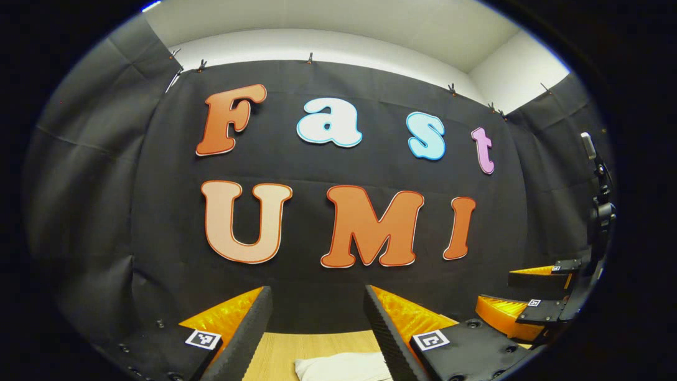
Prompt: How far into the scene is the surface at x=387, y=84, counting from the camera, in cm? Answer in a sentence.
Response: Measured from the camera, the surface at x=387, y=84 is 66.1 cm away.

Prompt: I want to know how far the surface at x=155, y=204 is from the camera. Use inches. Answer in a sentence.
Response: Seen from the camera, the surface at x=155, y=204 lies at a depth of 19.1 in.

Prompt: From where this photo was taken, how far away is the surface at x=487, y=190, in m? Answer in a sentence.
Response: The surface at x=487, y=190 has a depth from the camera of 0.695 m.

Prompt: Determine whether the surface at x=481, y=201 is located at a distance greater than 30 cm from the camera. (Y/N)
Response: Y

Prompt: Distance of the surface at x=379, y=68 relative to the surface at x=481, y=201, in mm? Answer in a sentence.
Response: The vector from the surface at x=481, y=201 to the surface at x=379, y=68 has a length of 745 mm.

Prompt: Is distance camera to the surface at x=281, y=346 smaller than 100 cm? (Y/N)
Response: Y

